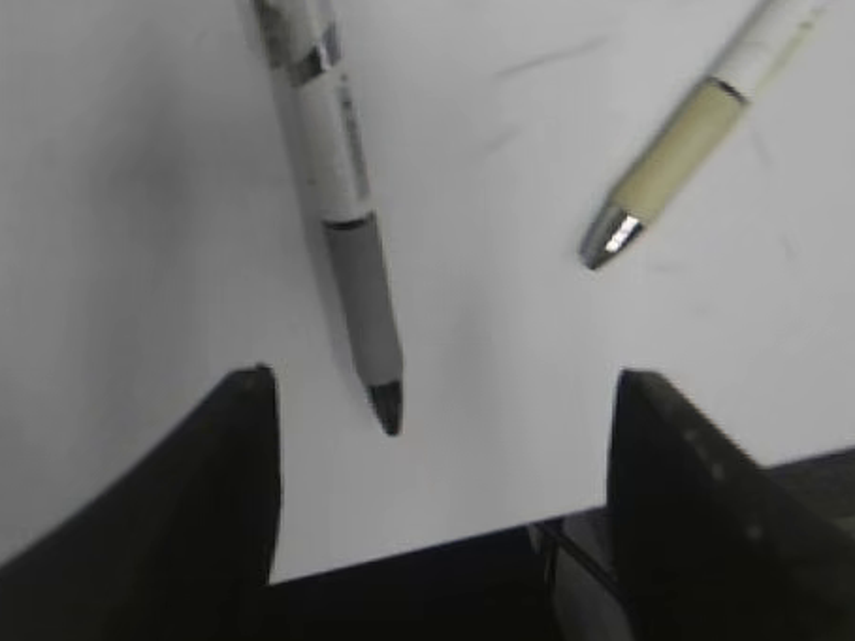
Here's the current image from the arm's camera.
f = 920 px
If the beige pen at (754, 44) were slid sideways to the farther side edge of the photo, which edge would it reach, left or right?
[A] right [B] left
B

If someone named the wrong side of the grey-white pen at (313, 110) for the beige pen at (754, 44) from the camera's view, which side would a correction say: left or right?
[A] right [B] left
A

